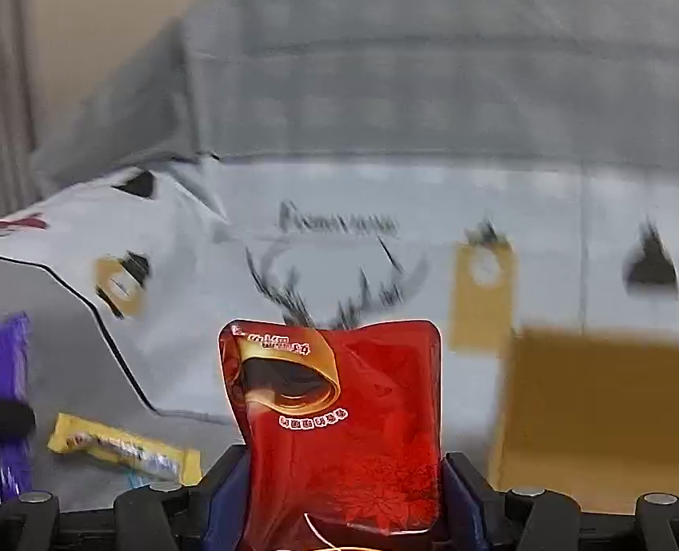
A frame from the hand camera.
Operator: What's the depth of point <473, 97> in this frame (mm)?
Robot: Point <473, 97> sits 592mm from the camera.
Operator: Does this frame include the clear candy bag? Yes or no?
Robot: no
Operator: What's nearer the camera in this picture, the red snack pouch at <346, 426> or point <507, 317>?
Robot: Weighing the red snack pouch at <346, 426> against point <507, 317> for camera distance, the nearer is the red snack pouch at <346, 426>.
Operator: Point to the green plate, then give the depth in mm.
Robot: The camera can't see the green plate from here.
